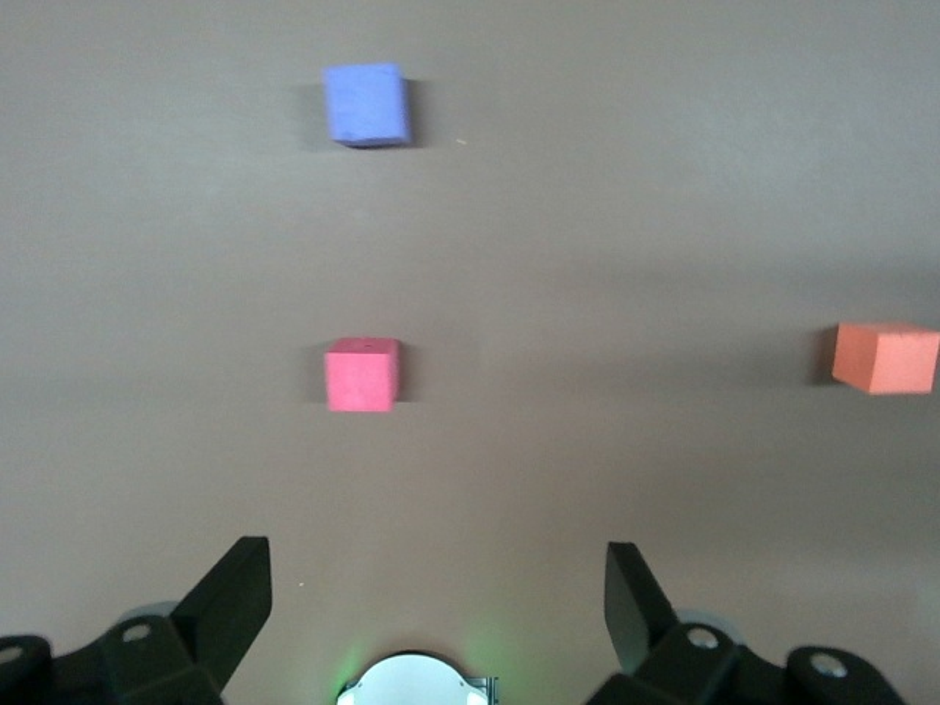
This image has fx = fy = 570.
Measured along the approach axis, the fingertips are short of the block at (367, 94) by 33.9 cm.
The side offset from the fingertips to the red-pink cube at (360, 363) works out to 9.9 cm left.
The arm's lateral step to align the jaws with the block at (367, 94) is 8.1 cm left.
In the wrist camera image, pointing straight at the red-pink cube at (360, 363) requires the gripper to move up.
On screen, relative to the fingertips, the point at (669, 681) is lower.
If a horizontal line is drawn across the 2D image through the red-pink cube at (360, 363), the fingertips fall below it.
